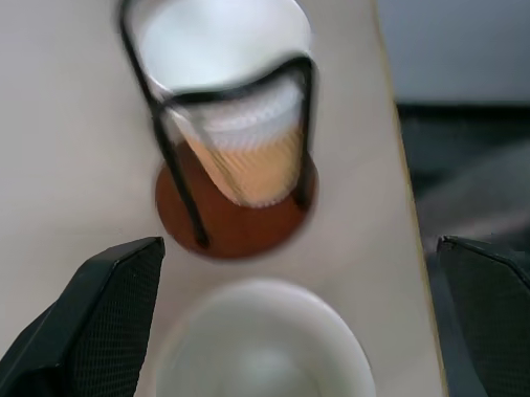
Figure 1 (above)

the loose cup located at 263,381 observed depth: 20.3 cm
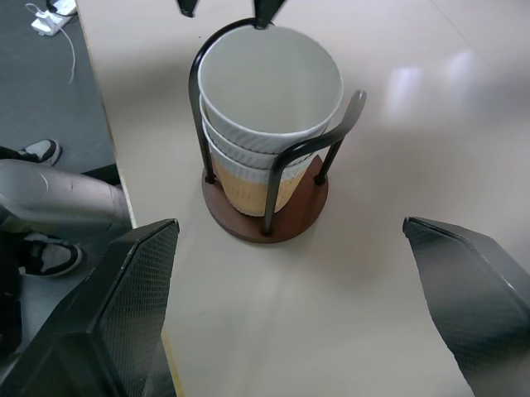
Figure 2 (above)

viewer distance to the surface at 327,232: 26.7 cm
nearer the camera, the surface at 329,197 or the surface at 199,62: the surface at 199,62
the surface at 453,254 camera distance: 7.8 cm
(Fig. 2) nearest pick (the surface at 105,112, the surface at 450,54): the surface at 105,112
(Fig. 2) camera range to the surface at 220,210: 26.4 cm
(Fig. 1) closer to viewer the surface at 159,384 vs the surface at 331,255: the surface at 159,384
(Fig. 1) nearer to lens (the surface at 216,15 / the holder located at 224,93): the holder located at 224,93
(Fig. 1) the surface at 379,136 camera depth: 29.0 cm
